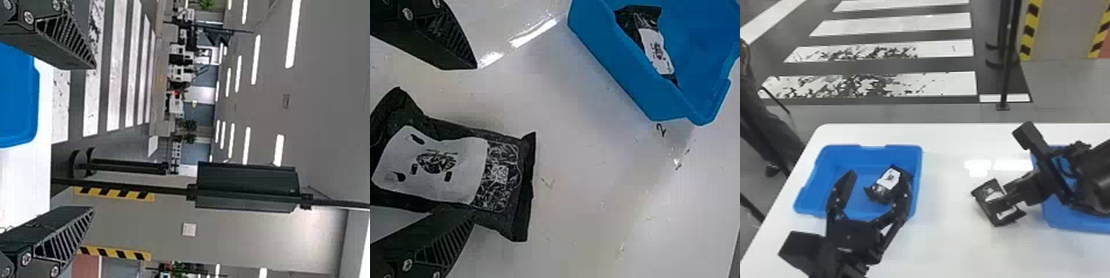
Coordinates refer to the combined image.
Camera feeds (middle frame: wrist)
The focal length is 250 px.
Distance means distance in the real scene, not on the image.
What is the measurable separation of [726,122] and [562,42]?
1.093 feet

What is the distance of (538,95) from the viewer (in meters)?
0.280

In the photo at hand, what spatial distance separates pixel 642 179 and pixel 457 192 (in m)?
0.217

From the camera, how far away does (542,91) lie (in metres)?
0.285

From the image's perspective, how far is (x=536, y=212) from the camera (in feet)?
0.778

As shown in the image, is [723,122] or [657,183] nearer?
[657,183]

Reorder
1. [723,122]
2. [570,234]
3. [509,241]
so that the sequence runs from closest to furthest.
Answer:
[509,241] → [570,234] → [723,122]

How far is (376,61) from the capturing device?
0.220m

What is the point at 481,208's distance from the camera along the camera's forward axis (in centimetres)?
18.8

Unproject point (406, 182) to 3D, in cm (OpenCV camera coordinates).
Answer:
(-9.7, 2.8, 16.9)

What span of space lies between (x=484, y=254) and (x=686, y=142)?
0.313 meters

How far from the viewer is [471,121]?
0.785 feet

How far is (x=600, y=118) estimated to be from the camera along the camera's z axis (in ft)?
1.011

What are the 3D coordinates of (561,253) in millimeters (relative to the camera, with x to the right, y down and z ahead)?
(6, 107, 235)

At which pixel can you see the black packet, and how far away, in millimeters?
[435,162], 177 millimeters

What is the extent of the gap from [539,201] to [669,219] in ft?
0.574

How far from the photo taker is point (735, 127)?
0.441m

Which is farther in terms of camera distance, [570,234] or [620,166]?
[620,166]
